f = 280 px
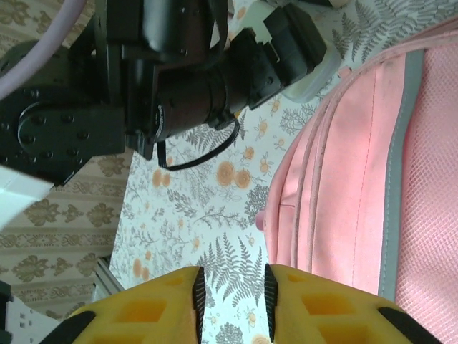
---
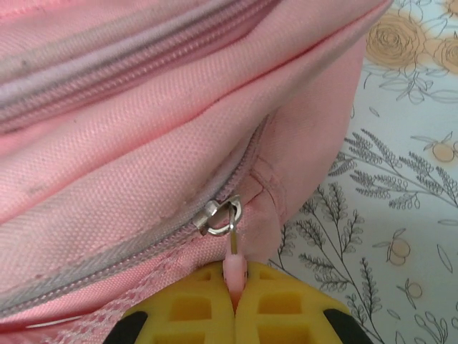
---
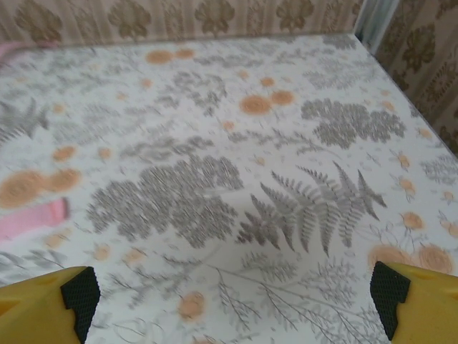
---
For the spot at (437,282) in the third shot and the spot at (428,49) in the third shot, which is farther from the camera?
The spot at (428,49) in the third shot.
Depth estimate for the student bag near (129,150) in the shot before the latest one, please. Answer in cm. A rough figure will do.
8 centimetres.
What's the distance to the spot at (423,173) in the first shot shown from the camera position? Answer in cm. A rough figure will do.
16 centimetres.
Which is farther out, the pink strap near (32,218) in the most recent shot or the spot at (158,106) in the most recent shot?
The spot at (158,106) in the most recent shot.
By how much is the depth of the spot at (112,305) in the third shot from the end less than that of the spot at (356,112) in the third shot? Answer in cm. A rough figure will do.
30 centimetres.
